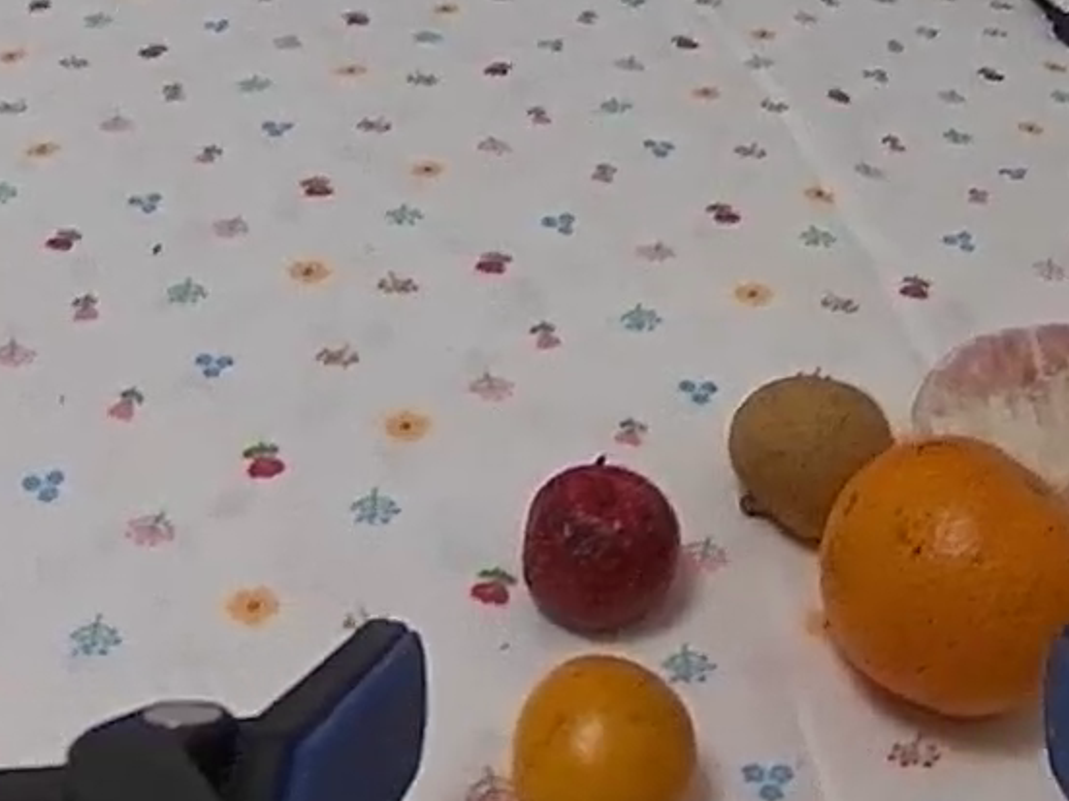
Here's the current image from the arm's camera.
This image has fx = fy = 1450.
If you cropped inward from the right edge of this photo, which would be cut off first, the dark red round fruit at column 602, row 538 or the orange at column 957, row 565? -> the orange
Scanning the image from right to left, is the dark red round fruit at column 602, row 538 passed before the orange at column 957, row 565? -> no
